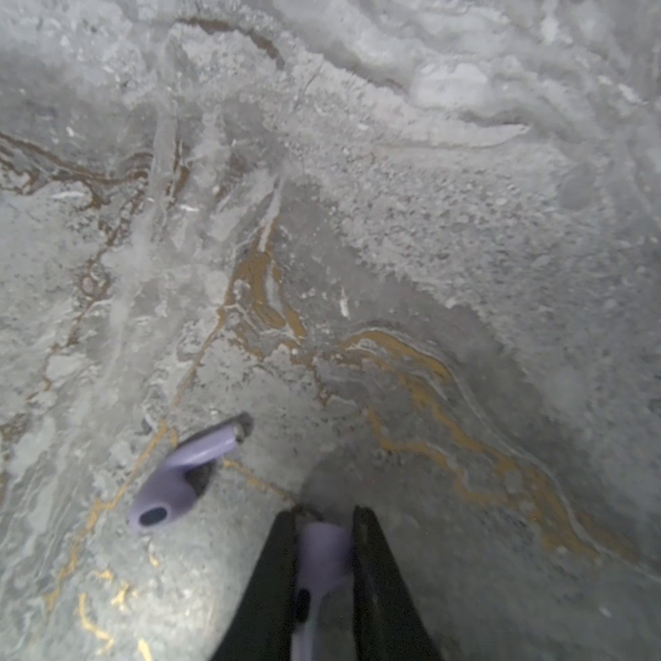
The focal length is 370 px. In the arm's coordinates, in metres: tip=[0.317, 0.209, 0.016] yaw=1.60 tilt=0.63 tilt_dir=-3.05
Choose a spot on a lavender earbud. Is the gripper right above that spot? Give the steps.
Lavender earbud: pixel (165, 499)
Where the gripper would land: (320, 531)
Error right in the image ≈ -0.038 m
Error up in the image ≈ 0.008 m
Image right, in the arm's axes = (cos(yaw), sin(yaw)) = (cos(1.60), sin(1.60)) = (-0.029, 1.000)
Image up, in the arm's axes = (-sin(yaw), cos(yaw)) = (-1.000, -0.029)
Move = error right × image right + error up × image up = -0.038 × (-0.029, 1.000) + 0.008 × (-1.000, -0.029) = (-0.007, -0.038) m
New position = tip + move = (0.317, 0.209) + (-0.007, -0.038) = (0.310, 0.171) m
Length of the move = √((-0.007)² + (-0.038)²) = 0.039 m
Lined up (within 0.02 m)? 0.039 ≥ 0.02, so no
